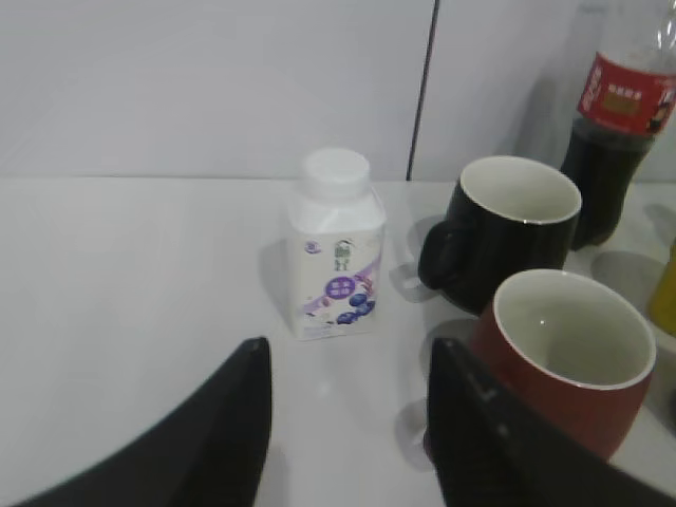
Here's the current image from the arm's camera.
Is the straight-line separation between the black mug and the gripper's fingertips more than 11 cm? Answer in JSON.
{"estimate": true}
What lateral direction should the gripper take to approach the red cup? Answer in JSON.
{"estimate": "right"}
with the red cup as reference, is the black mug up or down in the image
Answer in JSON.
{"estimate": "up"}
